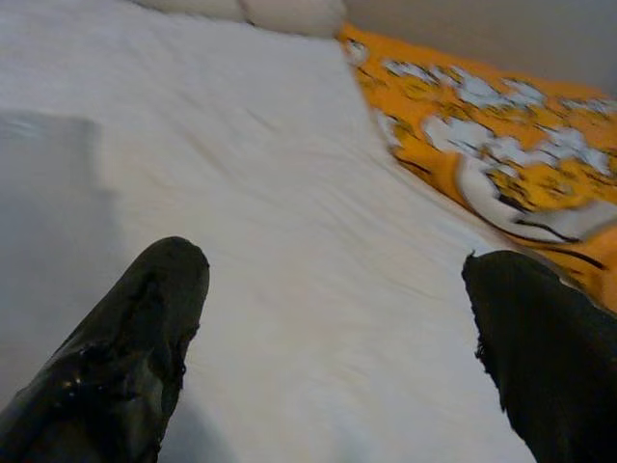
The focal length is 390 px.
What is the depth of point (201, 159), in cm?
48.6
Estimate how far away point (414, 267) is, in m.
0.424
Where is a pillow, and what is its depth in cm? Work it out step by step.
Location: (318, 18)
Edges: (247, 18), (343, 18)
Apparent size = 343 - 247 = 96 px
True size ≈ 24.1 cm
Depth = focal length × true size / apparent size = 390 × 24.1 / 96 = 97.9 cm
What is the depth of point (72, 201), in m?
0.384
